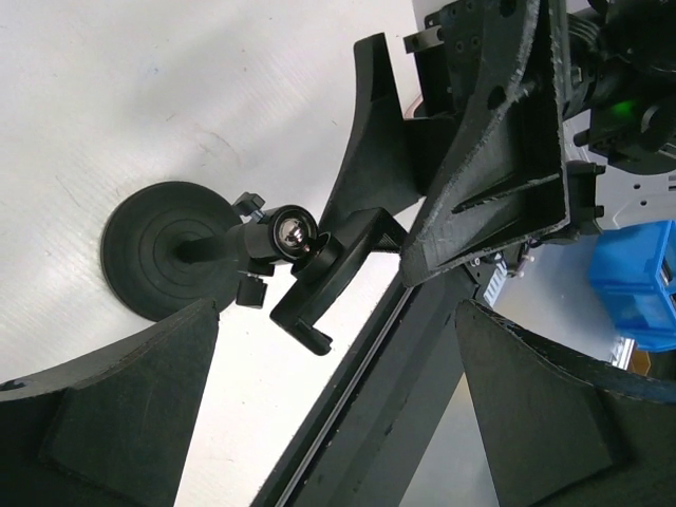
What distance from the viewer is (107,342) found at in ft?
0.957

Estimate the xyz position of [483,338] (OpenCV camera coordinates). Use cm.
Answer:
(4.1, 2.3, 12.0)

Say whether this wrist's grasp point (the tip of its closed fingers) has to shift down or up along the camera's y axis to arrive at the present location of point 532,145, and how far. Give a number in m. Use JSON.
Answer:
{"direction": "up", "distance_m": 0.066}

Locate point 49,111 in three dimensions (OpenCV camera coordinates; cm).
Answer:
(-19.6, -10.0, 27.5)

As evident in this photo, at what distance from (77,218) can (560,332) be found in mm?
700

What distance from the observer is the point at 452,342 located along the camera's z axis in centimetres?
51.5

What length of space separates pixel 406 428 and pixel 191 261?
30.4cm

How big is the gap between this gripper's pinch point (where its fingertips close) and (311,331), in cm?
3.6

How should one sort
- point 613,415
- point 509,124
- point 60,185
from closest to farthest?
point 613,415
point 509,124
point 60,185

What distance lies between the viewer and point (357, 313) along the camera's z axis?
432mm

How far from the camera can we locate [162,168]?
31.8cm

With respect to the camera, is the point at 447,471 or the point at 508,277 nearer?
the point at 447,471

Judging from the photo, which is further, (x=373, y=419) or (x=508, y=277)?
(x=508, y=277)

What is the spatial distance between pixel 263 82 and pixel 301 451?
1.119ft

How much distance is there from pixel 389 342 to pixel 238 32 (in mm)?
336

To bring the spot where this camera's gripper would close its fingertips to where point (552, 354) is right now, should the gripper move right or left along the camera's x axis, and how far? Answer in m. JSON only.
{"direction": "right", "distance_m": 0.049}

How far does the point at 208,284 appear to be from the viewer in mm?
328

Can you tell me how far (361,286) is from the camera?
436mm

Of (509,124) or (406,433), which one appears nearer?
(509,124)

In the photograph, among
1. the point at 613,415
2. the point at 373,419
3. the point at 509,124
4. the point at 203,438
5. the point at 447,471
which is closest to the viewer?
the point at 613,415

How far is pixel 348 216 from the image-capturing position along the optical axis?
0.231m

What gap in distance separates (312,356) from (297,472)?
0.107 meters

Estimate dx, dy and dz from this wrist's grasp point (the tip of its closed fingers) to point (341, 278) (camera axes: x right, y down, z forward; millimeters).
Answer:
(2, -9, 38)

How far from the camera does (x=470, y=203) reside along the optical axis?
0.169 meters

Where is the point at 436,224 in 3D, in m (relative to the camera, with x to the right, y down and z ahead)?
(0.038, -0.014, 0.165)

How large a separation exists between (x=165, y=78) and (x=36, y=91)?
0.087 m

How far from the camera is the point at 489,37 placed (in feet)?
0.522
